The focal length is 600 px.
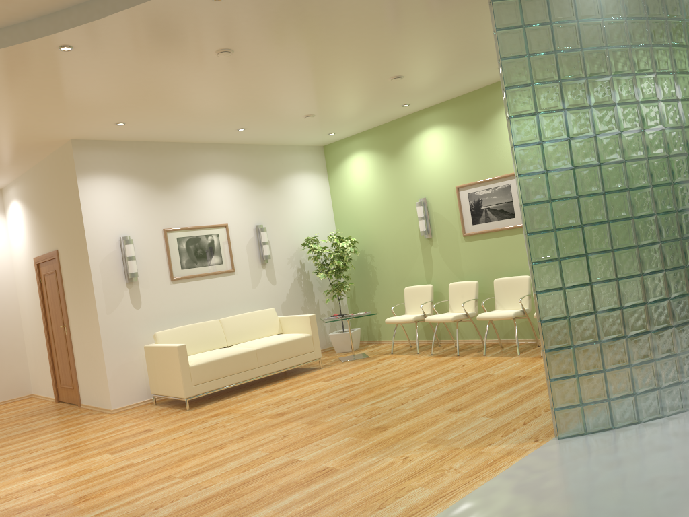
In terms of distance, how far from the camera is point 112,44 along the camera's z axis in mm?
4650

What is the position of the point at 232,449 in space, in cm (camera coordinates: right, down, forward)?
(-93, 159, 496)

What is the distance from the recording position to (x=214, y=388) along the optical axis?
22.9ft

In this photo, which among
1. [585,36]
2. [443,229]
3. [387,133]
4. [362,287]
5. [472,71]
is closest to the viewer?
[585,36]

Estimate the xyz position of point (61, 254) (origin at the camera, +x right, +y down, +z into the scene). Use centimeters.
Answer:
(-373, -6, 786)

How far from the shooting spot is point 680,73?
4367mm

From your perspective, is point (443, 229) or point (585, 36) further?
point (443, 229)

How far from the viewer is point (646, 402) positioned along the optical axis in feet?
13.5

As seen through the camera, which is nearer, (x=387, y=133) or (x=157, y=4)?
(x=157, y=4)

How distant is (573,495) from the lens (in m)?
3.17

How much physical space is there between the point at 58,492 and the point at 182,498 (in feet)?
3.99

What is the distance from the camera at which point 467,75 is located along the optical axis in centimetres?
708

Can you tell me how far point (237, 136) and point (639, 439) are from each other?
21.0 ft

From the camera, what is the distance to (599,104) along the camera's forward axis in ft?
13.5

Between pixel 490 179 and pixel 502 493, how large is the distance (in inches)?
202

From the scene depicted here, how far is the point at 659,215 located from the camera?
4.21 meters

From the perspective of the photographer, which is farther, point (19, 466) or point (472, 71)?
point (472, 71)

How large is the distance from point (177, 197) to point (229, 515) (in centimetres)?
532

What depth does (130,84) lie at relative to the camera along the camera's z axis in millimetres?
5616

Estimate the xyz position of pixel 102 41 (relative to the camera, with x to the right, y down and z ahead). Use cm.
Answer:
(-185, -166, 457)

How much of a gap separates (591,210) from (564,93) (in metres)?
0.81

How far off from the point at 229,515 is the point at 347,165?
6.83 m

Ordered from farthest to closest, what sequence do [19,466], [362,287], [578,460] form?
[362,287] → [19,466] → [578,460]
